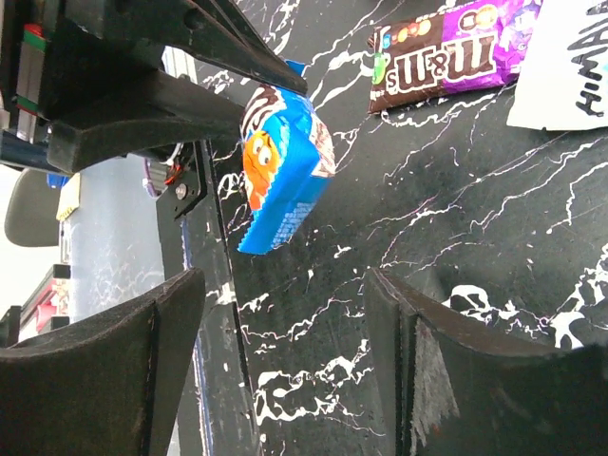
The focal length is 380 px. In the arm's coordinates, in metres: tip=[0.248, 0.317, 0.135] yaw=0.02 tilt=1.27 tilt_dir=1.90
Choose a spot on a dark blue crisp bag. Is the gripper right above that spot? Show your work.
Dark blue crisp bag: at (288, 147)
Where the gripper would land: (419, 294)
Gap right in the picture ≈ 0.020 m (measured in the arm's xy plane; from this camera angle, the point appears left of the landing spot)
Gap up in the picture ≈ 0.041 m
Picture right, in the arm's axes = (cos(yaw), sin(yaw)) = (cos(0.02), sin(0.02)) = (1.000, 0.020)
Picture up, in the arm's axes = (-sin(yaw), cos(yaw)) = (-0.020, 1.000)
Move = gap right × picture right + gap up × picture up = 0.020 × (1.000, 0.020) + 0.041 × (-0.020, 1.000) = (0.019, 0.041) m
Goal = tip + move = (0.248, 0.317) + (0.019, 0.041) = (0.267, 0.358) m
Length of the move = √(0.019² + 0.041²) = 0.045 m
Lined up (within 0.02 m)? 0.045 ≥ 0.02, so no
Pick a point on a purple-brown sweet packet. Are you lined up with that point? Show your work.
Purple-brown sweet packet: at (465, 47)
Where the gripper would land: (419, 294)
Gap right in the picture ≈ 0.055 m
Gap up in the picture ≈ 0.136 m
Picture right, in the arm's axes = (cos(yaw), sin(yaw)) = (cos(0.02), sin(0.02)) = (1.000, 0.020)
Picture up, in the arm's axes = (-sin(yaw), cos(yaw)) = (-0.020, 1.000)
Move = gap right × picture right + gap up × picture up = 0.055 × (1.000, 0.020) + 0.136 × (-0.020, 1.000) = (0.052, 0.137) m
Goal = tip + move = (0.248, 0.317) + (0.052, 0.137) = (0.300, 0.454) m
Length of the move = √(0.052² + 0.137²) = 0.147 m
Lined up (within 0.02 m)? 0.147 ≥ 0.02, so no
